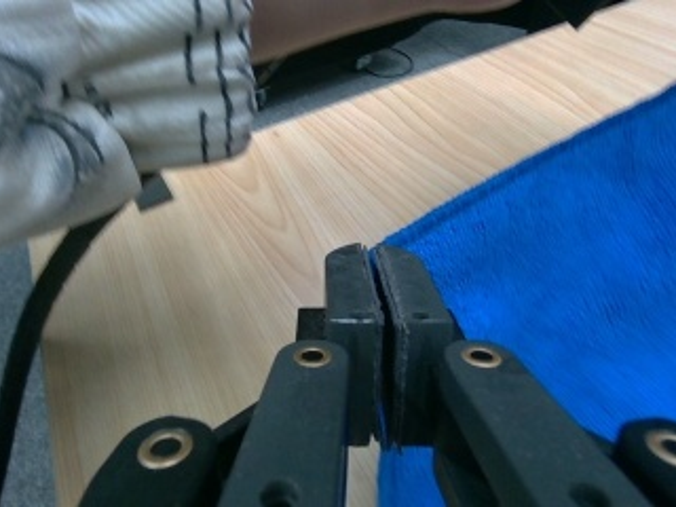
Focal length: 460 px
[request] How much extra distance from the camera does the surface at (237, 248) have compared with the surface at (505, 277)? Roughly is fine. Reply in plain English.
[reply] The surface at (237, 248) is farther by 0.04m.
[request] Which of the surface at (666, 345) and the surface at (427, 113) is at the greater distance from the camera? Reply in plain English.
[reply] That would be the surface at (427, 113).
[request] Can you see whether the surface at (220, 197) or the surface at (254, 436) is farther from the camera? Reply in plain English.
[reply] That's the surface at (220, 197).
